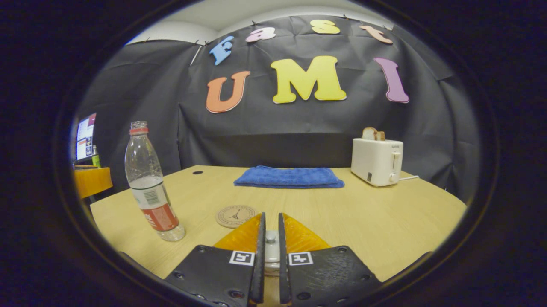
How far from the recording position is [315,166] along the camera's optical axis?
0.639 meters

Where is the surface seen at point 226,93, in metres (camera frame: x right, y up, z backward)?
(-0.308, 0.455, -0.738)

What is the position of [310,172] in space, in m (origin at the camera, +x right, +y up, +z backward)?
(0.131, -0.066, -0.501)

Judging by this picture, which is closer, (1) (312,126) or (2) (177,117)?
(1) (312,126)

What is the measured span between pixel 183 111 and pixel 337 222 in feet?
3.828

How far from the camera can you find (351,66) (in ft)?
1.528

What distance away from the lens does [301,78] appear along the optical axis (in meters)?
0.581

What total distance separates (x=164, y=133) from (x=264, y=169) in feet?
2.742

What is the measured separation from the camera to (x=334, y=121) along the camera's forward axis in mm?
558

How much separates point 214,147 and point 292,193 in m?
0.627

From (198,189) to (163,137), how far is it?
0.721 meters

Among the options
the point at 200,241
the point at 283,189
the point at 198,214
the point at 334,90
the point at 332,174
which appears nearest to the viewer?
the point at 200,241

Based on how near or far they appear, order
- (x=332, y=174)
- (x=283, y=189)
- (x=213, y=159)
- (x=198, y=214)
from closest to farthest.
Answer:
(x=198, y=214), (x=283, y=189), (x=332, y=174), (x=213, y=159)

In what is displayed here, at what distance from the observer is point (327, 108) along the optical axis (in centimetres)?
56.3

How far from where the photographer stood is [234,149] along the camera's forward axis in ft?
2.451

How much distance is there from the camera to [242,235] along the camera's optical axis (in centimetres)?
8.9

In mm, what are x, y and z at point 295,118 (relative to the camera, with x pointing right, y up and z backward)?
(96, 206, -617)

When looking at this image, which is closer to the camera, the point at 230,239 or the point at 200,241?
the point at 230,239

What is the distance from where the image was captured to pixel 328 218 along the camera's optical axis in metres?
0.233

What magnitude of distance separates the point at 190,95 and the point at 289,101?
79.8cm

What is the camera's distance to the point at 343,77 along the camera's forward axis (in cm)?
50.0

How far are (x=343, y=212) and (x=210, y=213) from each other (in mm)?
287

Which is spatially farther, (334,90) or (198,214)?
(334,90)
